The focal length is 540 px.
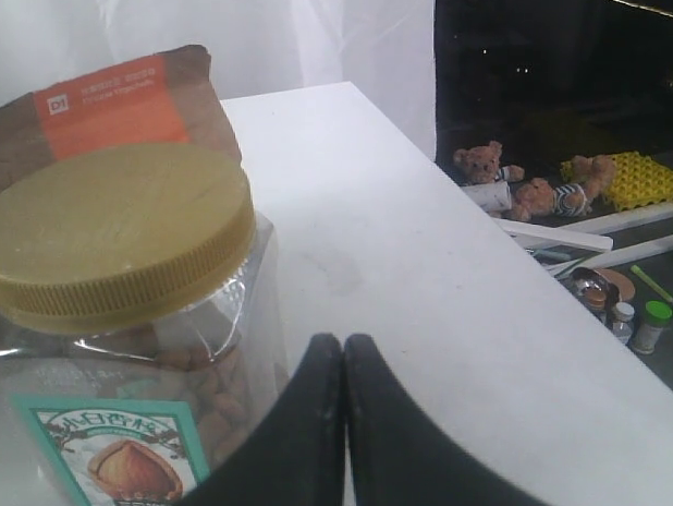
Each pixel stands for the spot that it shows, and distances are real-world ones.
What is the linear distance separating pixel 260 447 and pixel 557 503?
236mm

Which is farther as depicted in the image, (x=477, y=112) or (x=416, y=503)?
(x=477, y=112)

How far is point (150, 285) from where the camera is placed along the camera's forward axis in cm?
16.1

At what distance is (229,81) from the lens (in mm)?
769

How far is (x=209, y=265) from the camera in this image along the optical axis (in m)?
0.17

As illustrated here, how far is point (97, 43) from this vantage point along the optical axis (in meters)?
0.69

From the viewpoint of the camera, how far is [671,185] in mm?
1565

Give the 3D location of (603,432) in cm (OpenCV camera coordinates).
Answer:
(14.1, 9.4, 29.1)

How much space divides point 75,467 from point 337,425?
0.17m

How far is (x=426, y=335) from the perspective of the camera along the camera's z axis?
0.35 m

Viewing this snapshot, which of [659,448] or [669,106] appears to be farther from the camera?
[669,106]

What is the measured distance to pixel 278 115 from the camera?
0.66 metres

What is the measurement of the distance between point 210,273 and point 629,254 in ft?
4.30

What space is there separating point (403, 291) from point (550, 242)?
86.8 centimetres

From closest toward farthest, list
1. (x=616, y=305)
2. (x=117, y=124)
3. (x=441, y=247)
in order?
1. (x=117, y=124)
2. (x=441, y=247)
3. (x=616, y=305)

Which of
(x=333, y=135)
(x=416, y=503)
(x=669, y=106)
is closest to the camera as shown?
(x=416, y=503)

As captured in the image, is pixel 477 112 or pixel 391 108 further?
pixel 477 112

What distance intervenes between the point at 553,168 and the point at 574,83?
0.85 m

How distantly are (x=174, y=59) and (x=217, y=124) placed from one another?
0.04 metres

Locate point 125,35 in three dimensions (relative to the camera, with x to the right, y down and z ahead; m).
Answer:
(-0.275, -0.284, 0.695)

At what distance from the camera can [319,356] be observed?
0.344 ft

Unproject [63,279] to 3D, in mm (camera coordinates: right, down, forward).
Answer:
(-79, 8, 156)

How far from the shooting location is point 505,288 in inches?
15.15
